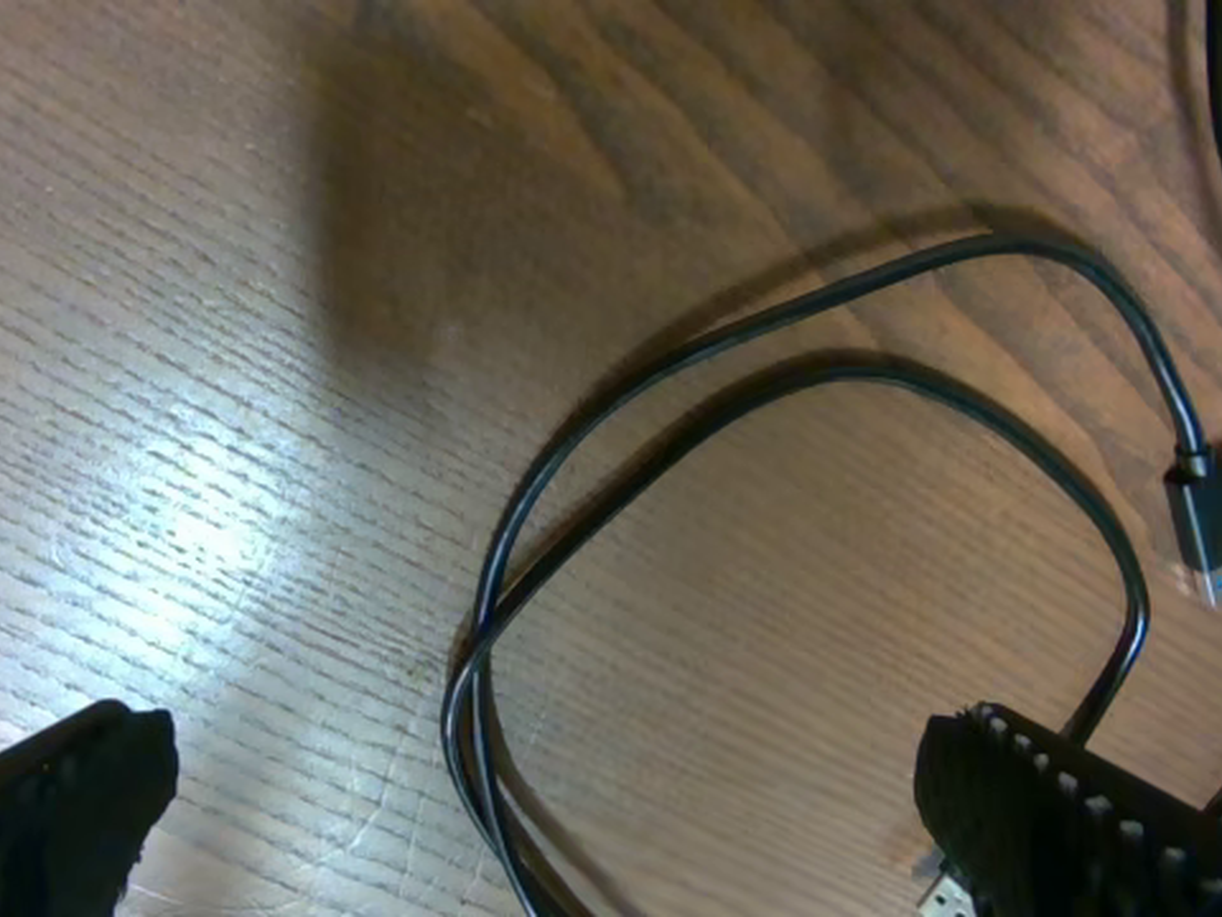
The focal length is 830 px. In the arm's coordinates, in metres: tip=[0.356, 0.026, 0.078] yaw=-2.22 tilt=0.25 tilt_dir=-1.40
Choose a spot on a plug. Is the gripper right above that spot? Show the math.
Plug: pixel (1202, 480)
Spot straight below the gripper: (476, 503)
Gap right in the image ~ 0.177 m
Gap up in the image ~ 0.001 m
Image right, in the arm's axes = (cos(yaw), sin(yaw)) = (cos(-2.22), sin(-2.22)) = (-0.605, -0.797)
Image up, in the arm's axes = (-sin(yaw), cos(yaw)) = (0.797, -0.605)
Move = gap right * image right + gap up * image up = 0.177 * (-0.605, -0.797) + 0.001 * (0.797, -0.605) = (-0.106, -0.142) m
New position = tip + move = (0.356, 0.026) + (-0.106, -0.142) = (0.250, -0.116) m
Length of the move = sqrt((-0.106)**2 + (-0.142)**2) = 0.177 m
Lined up (within 0.02 m)? 0.177 >= 0.02, so no
